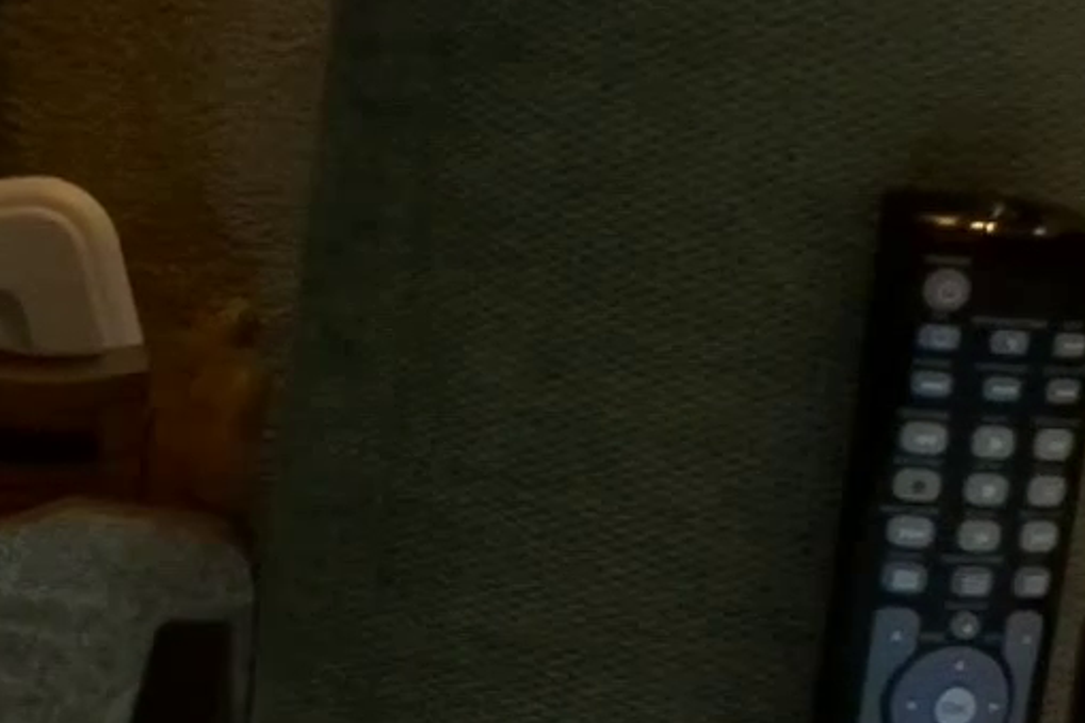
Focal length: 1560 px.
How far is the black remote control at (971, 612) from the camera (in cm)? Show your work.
Real size ≈ 4.7 cm
Opposite edges: (834, 594), (1054, 623)
Size in pixels = √((1054 − 834)² + (623 − 594)²) = 222 px
Distance = focal length × real size / size in pixels = 1560 × 4.7 / 222 = 33.0 cm
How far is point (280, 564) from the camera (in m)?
0.420
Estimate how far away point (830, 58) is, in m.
0.326
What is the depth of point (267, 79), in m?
1.027
